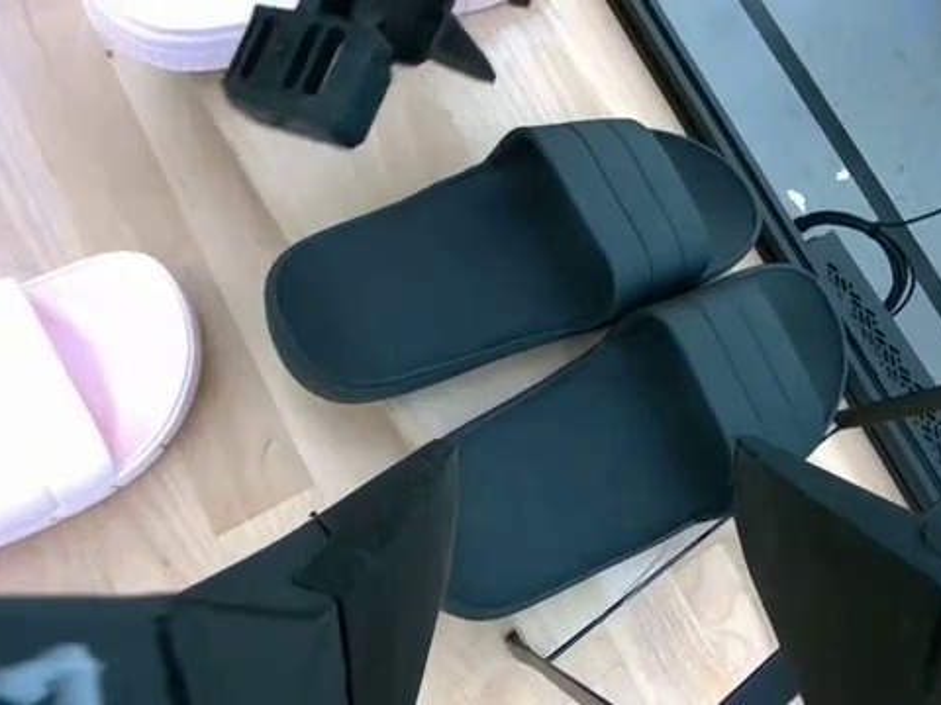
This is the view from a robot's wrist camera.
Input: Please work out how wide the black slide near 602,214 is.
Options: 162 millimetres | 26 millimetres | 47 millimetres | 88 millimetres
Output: 88 millimetres
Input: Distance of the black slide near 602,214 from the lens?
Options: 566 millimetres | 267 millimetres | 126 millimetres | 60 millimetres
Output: 267 millimetres
